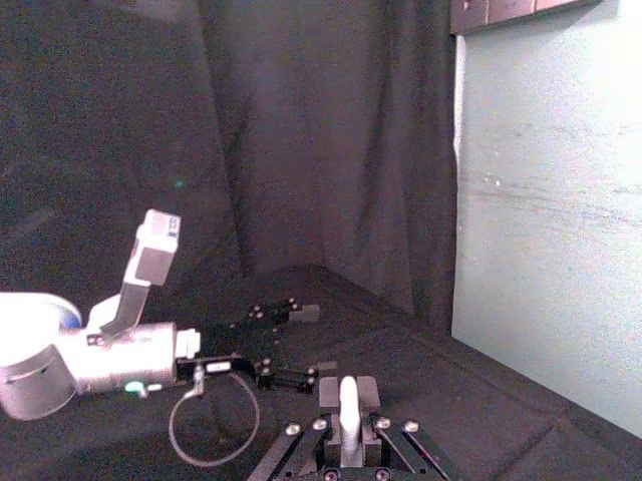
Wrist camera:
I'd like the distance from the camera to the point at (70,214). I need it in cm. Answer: Roughly 70.8 cm
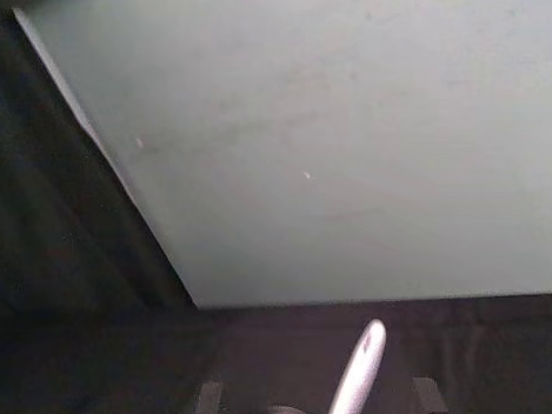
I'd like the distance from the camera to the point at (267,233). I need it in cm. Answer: Roughly 92.0 cm
